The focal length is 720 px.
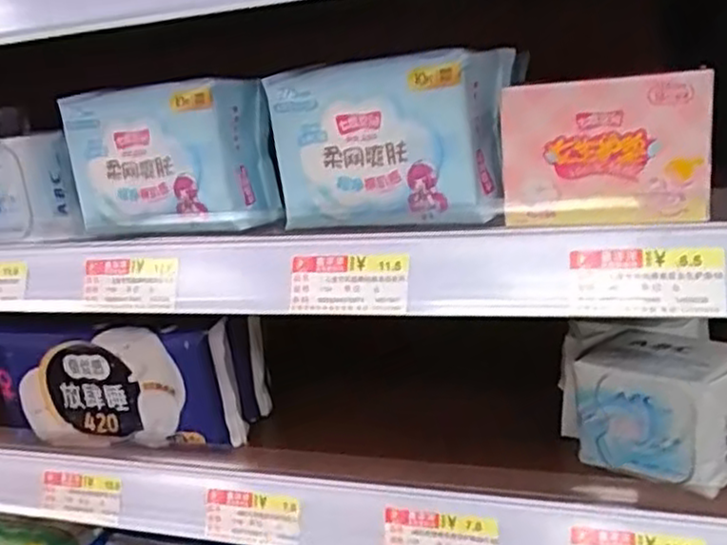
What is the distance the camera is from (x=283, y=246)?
38.8 cm

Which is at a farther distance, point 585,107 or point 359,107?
point 359,107

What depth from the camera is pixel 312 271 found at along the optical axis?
1.236 feet

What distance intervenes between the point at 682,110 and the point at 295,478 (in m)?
0.292

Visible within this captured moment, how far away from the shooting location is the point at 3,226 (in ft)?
1.513

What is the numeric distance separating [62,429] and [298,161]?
10.63 inches

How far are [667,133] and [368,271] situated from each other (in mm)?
153

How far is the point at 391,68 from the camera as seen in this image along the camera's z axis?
35.9 centimetres

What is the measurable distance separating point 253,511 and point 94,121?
0.254 meters

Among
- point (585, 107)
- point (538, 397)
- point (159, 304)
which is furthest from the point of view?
point (538, 397)

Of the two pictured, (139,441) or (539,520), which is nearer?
(539,520)

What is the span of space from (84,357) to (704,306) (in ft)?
1.219

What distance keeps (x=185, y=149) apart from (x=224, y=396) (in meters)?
0.167

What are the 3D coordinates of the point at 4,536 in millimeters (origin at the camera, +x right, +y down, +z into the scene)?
(-297, 219, 594)

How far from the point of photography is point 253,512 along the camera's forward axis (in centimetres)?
44.0

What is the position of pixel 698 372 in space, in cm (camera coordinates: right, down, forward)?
(17.4, 5.2, 37.2)

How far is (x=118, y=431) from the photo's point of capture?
488 mm

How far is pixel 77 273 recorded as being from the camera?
0.433 metres

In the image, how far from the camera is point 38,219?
45.6cm

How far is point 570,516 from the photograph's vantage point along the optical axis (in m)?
0.379

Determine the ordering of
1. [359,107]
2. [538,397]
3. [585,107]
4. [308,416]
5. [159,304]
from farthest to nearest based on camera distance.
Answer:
[308,416] → [538,397] → [159,304] → [359,107] → [585,107]

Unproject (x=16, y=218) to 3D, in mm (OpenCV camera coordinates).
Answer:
(-221, -35, 457)

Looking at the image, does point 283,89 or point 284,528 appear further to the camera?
point 284,528
